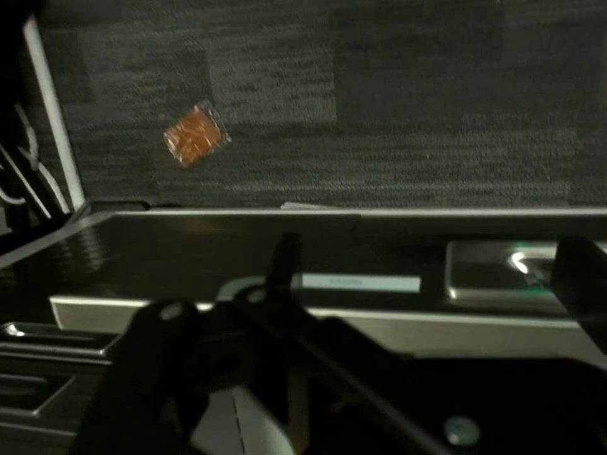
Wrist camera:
Does the orange packet measure less than 0.9 feet from side to side? (yes/no)
Yes.
Find the depth of the orange packet.
4.0 feet from the camera.
